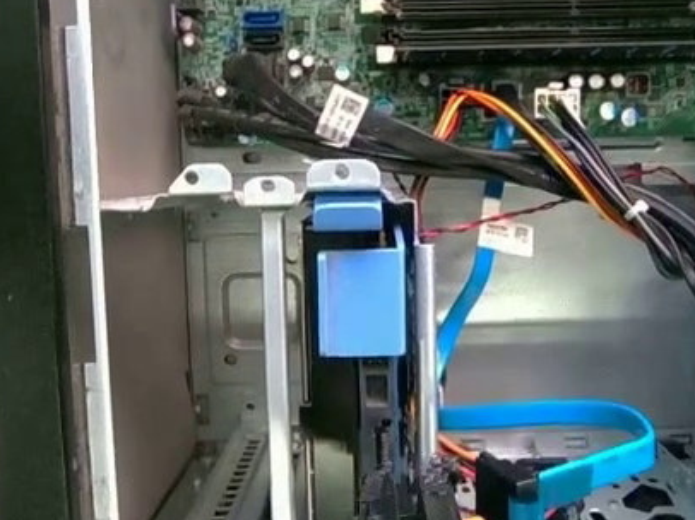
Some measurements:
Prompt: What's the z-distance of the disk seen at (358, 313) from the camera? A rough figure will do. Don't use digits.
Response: seventeen centimetres

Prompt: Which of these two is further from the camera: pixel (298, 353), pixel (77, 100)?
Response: pixel (298, 353)

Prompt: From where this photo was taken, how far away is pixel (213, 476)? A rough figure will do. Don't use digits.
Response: twenty-seven centimetres

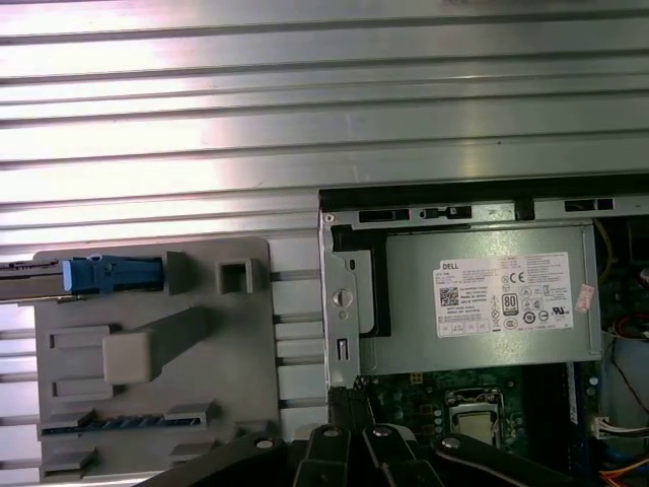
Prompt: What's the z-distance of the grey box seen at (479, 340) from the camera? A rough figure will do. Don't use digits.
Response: twenty-two centimetres

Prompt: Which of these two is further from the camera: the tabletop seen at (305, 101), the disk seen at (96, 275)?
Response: the tabletop

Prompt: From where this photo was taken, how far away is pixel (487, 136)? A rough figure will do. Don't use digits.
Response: thirty-eight centimetres

